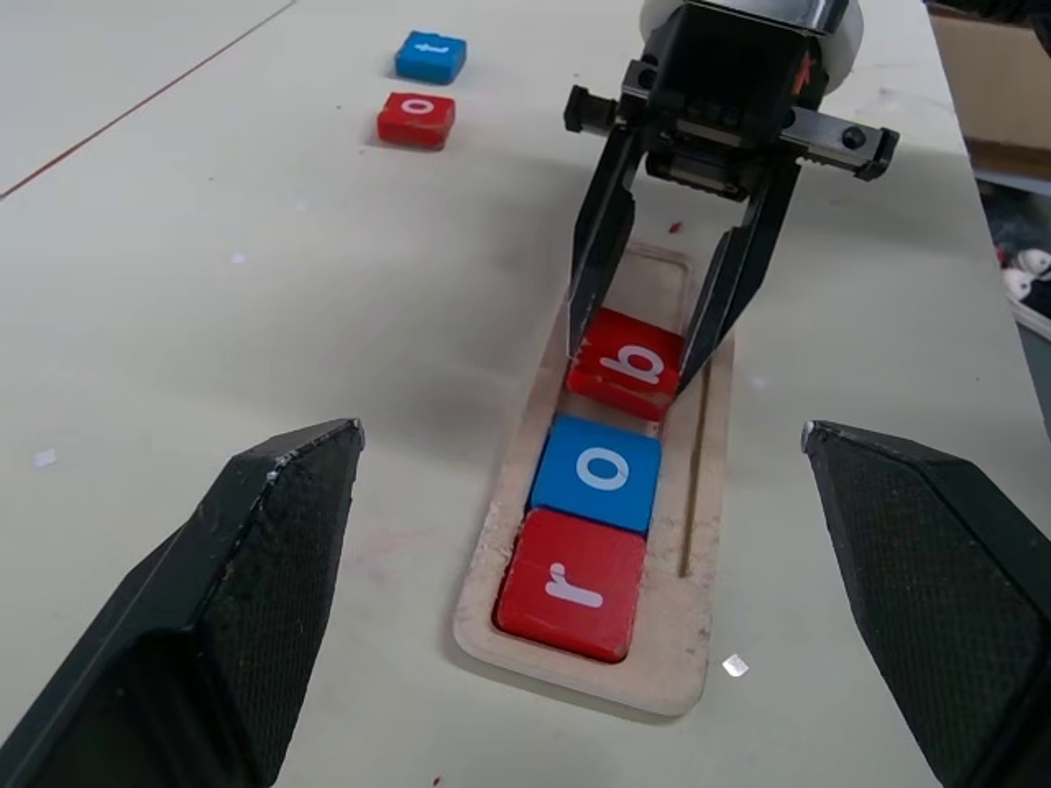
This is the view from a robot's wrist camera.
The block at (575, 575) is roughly 3cm across.
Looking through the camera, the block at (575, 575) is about 15cm away.
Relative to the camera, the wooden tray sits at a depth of 15cm.
